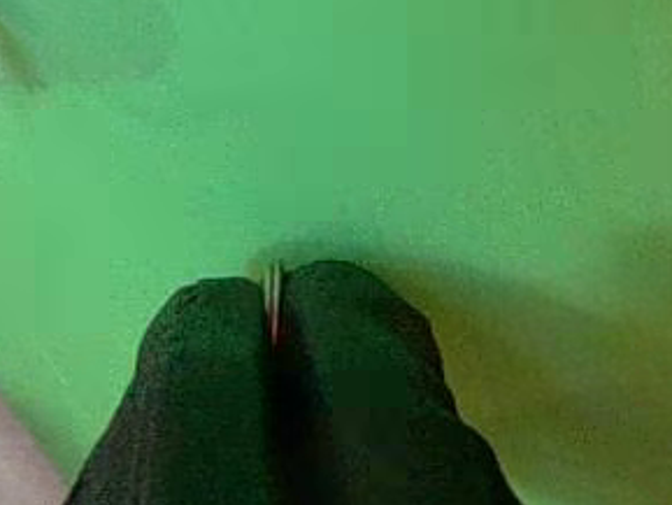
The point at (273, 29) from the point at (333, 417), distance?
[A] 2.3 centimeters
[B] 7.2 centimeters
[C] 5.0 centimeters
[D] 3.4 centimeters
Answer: D
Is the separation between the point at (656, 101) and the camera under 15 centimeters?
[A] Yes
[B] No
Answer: A
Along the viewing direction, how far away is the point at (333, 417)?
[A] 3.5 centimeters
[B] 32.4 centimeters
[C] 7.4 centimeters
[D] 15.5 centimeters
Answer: C
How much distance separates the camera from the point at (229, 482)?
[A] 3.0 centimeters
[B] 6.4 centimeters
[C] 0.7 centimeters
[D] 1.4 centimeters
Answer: B
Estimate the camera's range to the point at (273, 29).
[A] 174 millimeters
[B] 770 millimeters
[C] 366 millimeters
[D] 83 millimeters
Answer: D
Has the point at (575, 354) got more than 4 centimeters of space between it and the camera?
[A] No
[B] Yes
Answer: B
